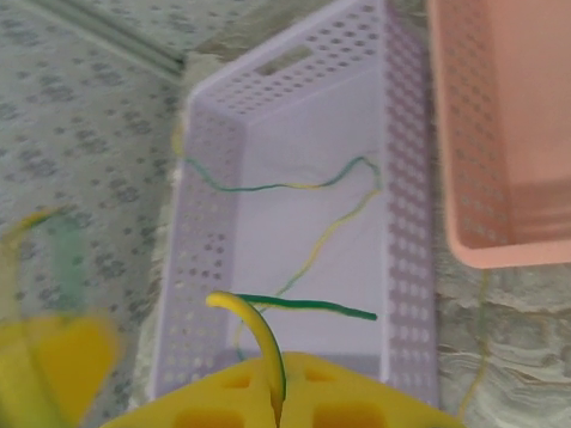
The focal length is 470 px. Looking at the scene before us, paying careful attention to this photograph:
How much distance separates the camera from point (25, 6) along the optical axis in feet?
2.081

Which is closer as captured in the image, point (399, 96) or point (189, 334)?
point (399, 96)

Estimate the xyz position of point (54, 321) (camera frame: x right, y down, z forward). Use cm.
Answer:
(-7.5, 3.5, 14.9)

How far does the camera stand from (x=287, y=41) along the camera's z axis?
422 millimetres

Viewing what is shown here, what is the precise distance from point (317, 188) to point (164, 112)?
428mm

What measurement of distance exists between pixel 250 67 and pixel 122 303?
409mm

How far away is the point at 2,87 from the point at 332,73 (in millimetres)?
445

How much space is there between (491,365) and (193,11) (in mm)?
607

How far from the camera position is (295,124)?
505 mm

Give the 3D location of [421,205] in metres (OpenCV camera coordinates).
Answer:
(0.102, -0.007, 0.353)

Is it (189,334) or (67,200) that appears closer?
(189,334)

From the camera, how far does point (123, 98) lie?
2.393ft

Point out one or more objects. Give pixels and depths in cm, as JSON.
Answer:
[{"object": "perforated lilac plastic basket", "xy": [412, 189], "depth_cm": 34.2}]

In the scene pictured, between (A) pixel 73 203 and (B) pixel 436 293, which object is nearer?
(B) pixel 436 293

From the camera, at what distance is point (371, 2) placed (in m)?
0.369

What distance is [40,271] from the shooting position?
0.606m

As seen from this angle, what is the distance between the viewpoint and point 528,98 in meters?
0.333

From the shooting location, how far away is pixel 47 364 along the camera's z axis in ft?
0.421
